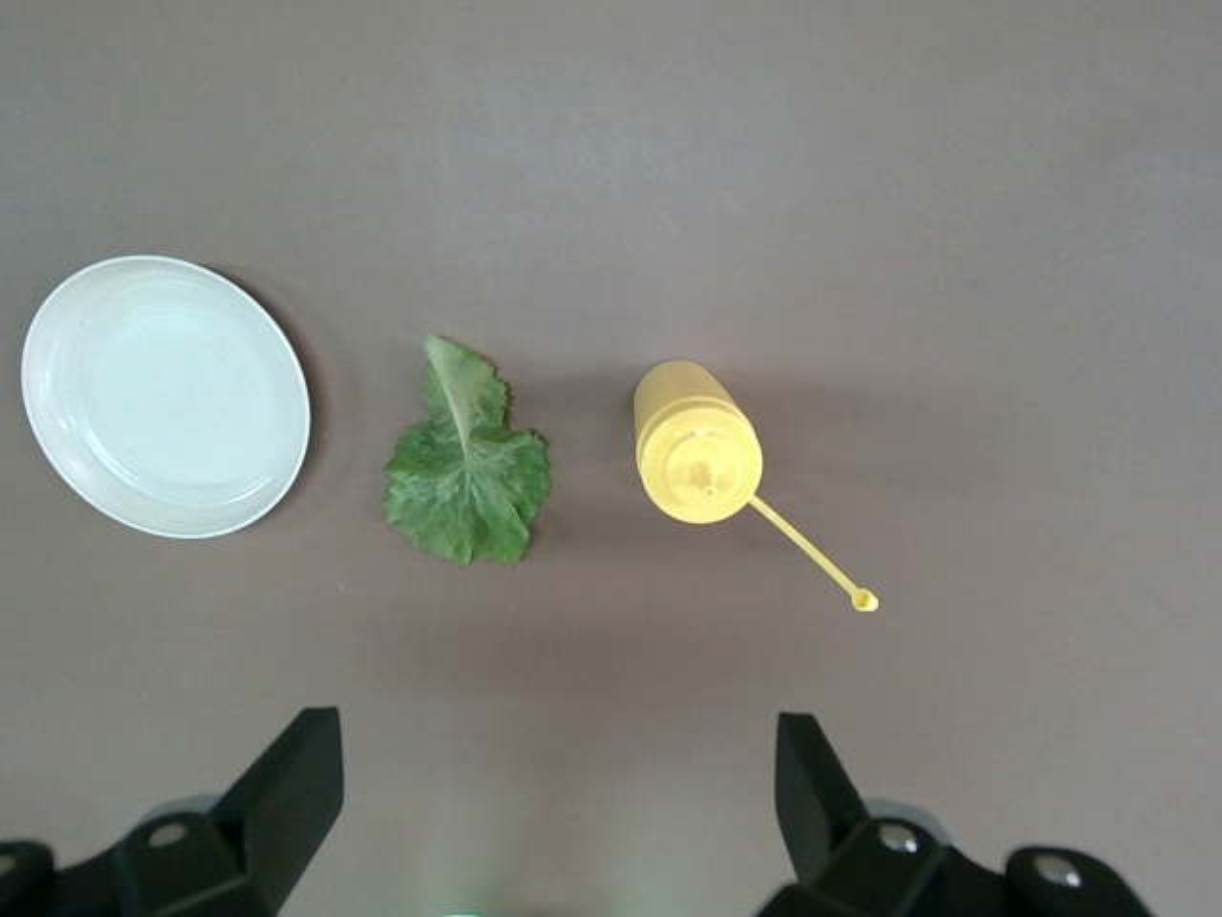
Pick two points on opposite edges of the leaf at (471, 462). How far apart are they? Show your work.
True size ~ 14.1 cm
Edge pixels: (441, 556), (499, 380)
Size in the image = sqrt((499 - 441)**2 + (556 - 380)**2) = 185 px
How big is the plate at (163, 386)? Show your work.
True size ~ 19.7 cm
Edge pixels: (25, 397), (308, 397)
Size in the image = 308 - 25 = 283 px
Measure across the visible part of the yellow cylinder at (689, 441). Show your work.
True size ~ 6.0 cm
Edge pixels: (636, 444), (756, 439)
Size in the image = sqrt((756 - 636)**2 + (444 - 439)**2) = 120 px
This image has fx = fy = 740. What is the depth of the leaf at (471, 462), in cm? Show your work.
Depth = focal length * true size / size in the image = 740 * 14.1 / 185 = 56.4 cm
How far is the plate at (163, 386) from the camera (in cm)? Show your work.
Depth = focal length * true size / size in the image = 740 * 19.7 / 283 = 51.5 cm
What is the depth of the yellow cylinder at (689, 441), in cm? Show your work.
Depth = focal length * true size / size in the image = 740 * 6.0 / 120 = 37.0 cm
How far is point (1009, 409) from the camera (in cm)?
52.9
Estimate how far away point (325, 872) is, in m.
0.641
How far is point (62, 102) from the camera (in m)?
0.483
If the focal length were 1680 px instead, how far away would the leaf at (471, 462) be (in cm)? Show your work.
Depth = focal length * true size / size in the image = 1680 * 14.1 / 185 = 128.0 cm
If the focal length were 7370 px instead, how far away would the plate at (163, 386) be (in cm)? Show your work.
Depth = focal length * true size / size in the image = 7370 * 19.7 / 283 = 513.0 cm
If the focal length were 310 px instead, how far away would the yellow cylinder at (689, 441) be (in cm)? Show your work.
Depth = focal length * true size / size in the image = 310 * 6.0 / 120 = 15.5 cm
